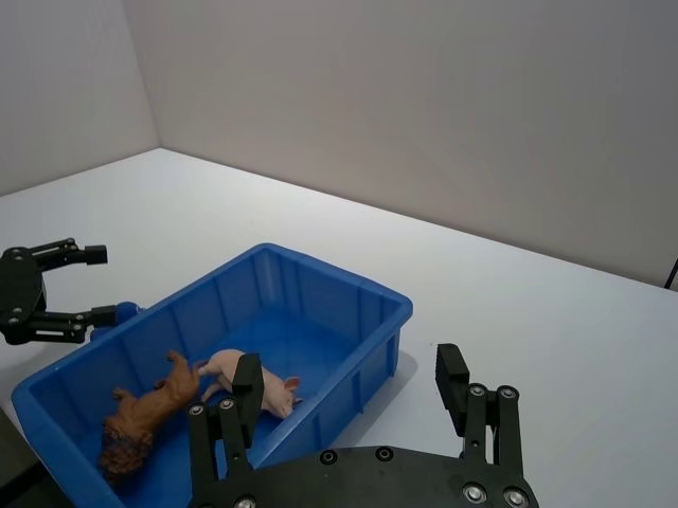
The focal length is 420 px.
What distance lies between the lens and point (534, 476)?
11.42 inches

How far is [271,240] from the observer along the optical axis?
58.1cm

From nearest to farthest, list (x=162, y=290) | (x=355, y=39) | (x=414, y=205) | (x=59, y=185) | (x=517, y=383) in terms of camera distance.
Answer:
(x=517, y=383)
(x=162, y=290)
(x=355, y=39)
(x=414, y=205)
(x=59, y=185)

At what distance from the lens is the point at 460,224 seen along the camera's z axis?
1.907 feet

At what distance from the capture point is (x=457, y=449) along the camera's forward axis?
0.311 meters

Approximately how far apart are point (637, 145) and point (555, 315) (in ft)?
0.624

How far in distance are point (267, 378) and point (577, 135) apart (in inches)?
15.91

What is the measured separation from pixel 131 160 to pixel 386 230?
0.601 metres

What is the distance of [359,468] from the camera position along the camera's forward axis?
10.8 centimetres

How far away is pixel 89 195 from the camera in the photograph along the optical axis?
2.421ft

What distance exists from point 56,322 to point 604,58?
547mm

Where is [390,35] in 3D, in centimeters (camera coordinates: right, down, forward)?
(6.7, -27.5, 52.0)

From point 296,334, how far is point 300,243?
0.595ft

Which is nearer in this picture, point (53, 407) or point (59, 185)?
point (53, 407)

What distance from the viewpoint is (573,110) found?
1.433 ft

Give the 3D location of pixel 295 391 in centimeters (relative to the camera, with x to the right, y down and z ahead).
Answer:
(-3.6, 11.8, 35.9)

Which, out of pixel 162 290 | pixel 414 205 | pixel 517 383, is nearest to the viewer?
pixel 517 383

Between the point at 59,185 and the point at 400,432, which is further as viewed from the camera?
the point at 59,185

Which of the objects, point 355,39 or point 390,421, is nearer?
point 390,421

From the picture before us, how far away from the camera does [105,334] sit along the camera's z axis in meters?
0.322

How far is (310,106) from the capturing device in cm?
63.9

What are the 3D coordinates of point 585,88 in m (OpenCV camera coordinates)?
(0.254, -0.170, 0.422)

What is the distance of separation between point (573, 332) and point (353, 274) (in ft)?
0.743
